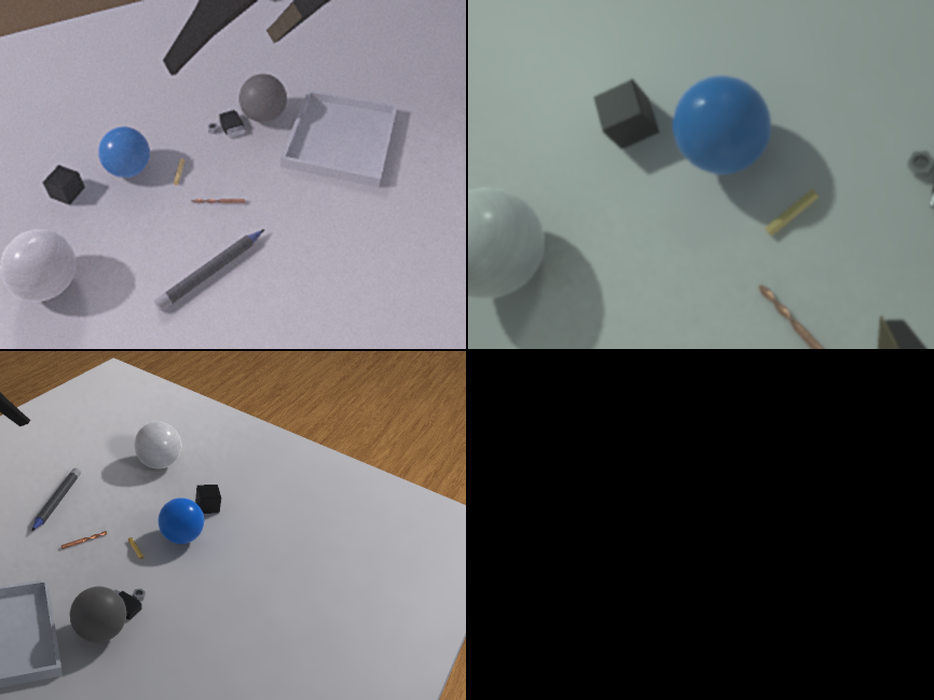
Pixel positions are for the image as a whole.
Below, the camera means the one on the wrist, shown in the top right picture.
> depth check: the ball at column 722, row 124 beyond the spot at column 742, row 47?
No.
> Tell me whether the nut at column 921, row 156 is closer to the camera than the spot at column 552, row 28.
Yes.
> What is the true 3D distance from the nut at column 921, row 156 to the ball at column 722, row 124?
11.3 centimetres.
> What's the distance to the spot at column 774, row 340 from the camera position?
31.9 centimetres.
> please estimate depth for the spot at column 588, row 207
39.0 centimetres.
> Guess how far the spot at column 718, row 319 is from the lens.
33.4 centimetres.
